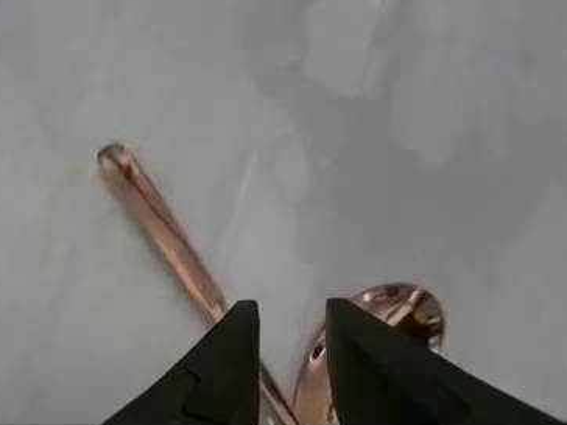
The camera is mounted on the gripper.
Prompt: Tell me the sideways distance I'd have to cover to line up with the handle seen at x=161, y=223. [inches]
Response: From here, 1.5 inches left.

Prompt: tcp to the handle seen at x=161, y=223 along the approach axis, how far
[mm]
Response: About 73 millimeters along the axis.

